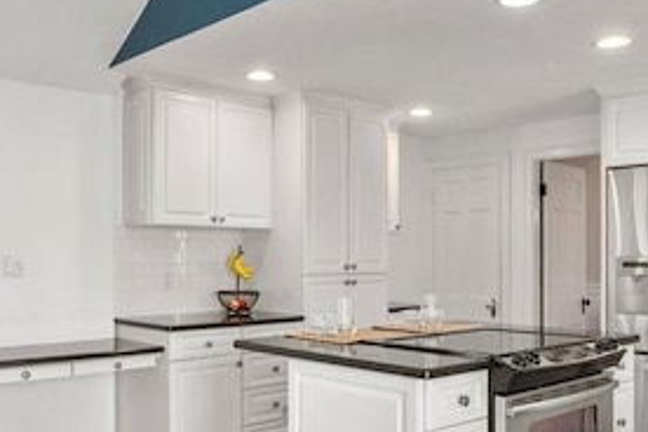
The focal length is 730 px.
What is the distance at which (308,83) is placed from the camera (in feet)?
14.3

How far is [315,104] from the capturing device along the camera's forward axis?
463 centimetres

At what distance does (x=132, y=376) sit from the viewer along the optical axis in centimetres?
419

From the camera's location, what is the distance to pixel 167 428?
3.85 meters

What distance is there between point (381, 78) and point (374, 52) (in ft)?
1.72

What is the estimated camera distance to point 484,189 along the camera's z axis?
5820 mm

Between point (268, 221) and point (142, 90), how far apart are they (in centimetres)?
111

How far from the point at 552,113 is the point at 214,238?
97.9 inches

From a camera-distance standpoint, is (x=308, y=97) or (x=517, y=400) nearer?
(x=517, y=400)

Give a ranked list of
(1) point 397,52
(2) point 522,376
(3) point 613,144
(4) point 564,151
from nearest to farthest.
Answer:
(2) point 522,376 → (1) point 397,52 → (3) point 613,144 → (4) point 564,151

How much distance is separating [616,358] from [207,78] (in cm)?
264

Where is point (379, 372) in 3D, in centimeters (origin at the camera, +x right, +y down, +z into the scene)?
(18, 50, 228)

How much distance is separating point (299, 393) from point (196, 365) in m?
1.51

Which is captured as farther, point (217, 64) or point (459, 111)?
point (459, 111)

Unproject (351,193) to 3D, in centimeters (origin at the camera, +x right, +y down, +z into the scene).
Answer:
(18, -13, 480)

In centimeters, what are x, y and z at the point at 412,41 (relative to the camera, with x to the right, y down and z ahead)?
(41, -80, 350)

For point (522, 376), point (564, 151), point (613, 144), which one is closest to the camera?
point (522, 376)

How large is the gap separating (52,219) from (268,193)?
132 centimetres

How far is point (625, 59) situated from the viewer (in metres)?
3.86

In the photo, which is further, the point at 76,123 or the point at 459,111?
the point at 459,111

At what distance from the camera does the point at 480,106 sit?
4939 mm

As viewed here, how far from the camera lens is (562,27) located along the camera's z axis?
3330mm

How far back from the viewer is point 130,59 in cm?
391
